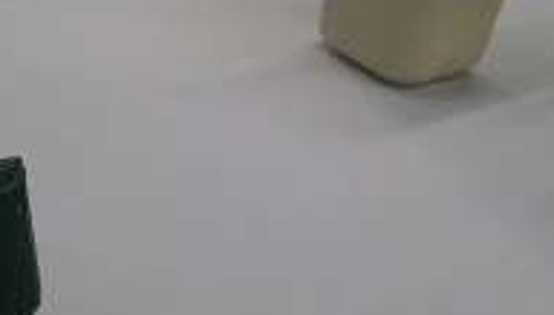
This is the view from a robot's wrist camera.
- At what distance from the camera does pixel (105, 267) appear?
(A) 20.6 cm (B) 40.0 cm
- A
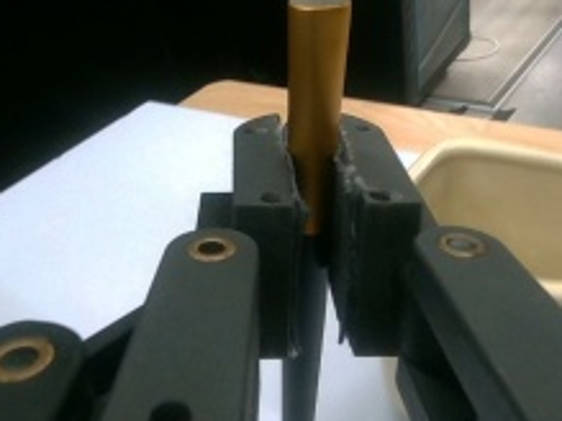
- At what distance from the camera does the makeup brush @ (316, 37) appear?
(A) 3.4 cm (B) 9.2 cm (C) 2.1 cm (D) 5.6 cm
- B
